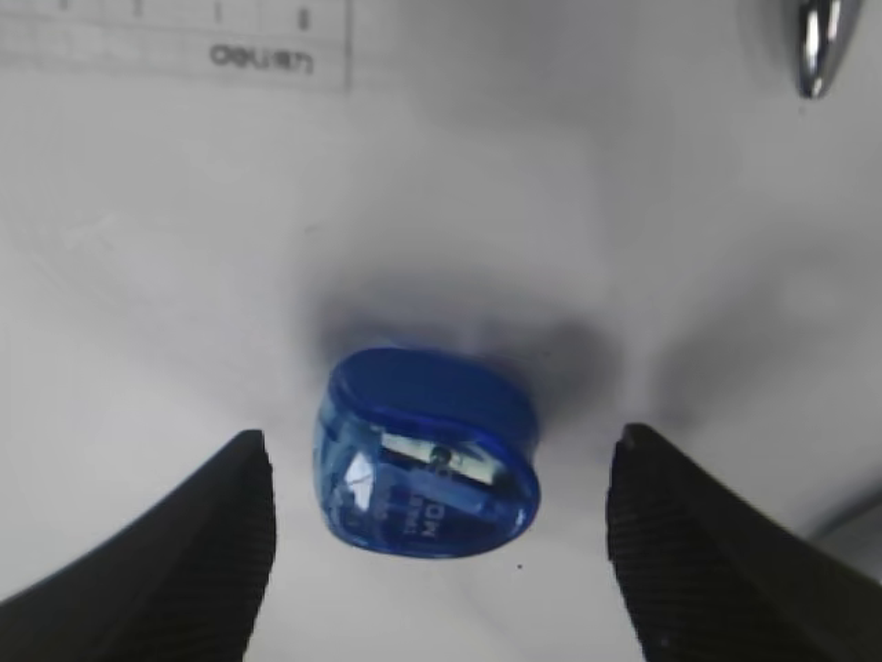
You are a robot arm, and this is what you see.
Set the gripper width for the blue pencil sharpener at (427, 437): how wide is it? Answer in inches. 1.5 in
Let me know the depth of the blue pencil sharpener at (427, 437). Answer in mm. 112 mm
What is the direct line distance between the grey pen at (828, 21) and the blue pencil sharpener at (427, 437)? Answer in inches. 3.1 in
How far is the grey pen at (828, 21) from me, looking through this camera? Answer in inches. 3.2 in
